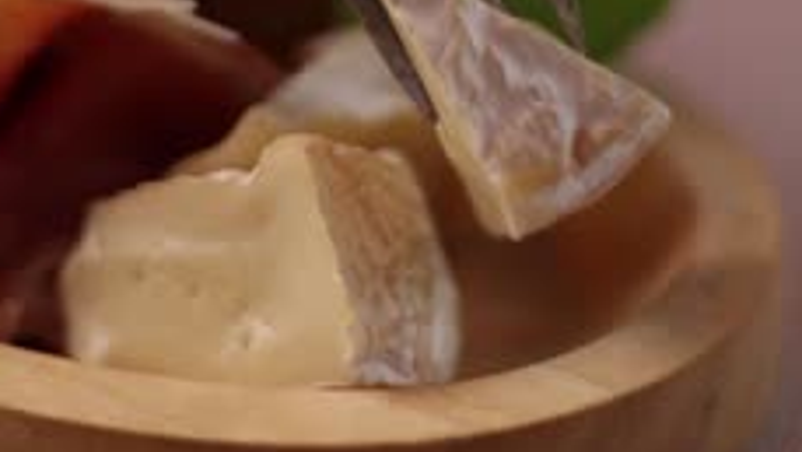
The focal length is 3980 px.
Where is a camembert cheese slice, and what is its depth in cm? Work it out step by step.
Pixel: (267, 275)
Edge pixels: (64, 278), (450, 271)
Apparent size = sqrt((450 - 64)**2 + (278 - 271)**2) = 386 px
Actual size ~ 3.8 cm
Distance from the camera = focal length * actual size / apparent size = 3980 * 3.8 / 386 = 39.2 cm
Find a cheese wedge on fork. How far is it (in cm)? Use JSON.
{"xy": [516, 103], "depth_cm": 38.8}
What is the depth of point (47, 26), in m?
0.414
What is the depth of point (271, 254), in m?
0.387
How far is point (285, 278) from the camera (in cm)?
38.5
